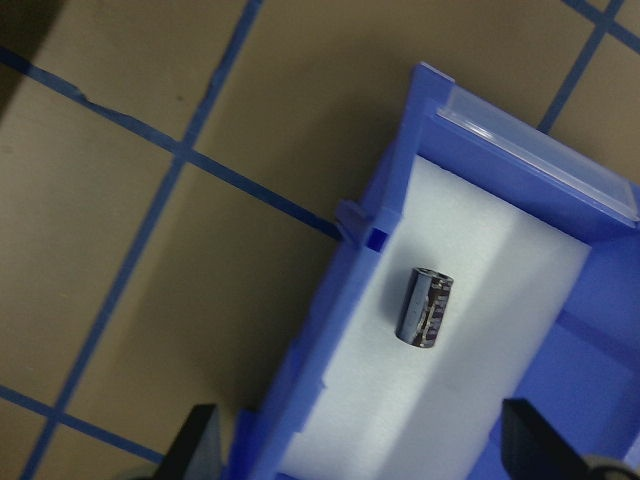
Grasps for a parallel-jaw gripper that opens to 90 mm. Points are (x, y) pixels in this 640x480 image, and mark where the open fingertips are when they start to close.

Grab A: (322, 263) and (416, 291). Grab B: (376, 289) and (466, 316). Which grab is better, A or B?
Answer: B

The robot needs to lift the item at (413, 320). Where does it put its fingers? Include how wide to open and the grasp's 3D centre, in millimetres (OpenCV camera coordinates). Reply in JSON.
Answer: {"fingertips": [[390, 298], [451, 312]], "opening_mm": 51, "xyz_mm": [74, 53, 359]}

